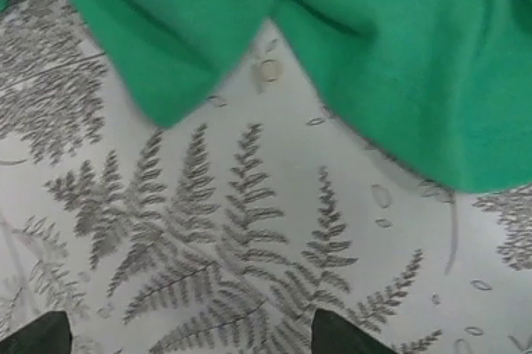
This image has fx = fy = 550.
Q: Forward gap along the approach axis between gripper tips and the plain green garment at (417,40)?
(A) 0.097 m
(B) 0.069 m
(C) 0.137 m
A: B
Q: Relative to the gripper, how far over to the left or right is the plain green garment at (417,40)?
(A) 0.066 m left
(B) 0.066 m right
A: B
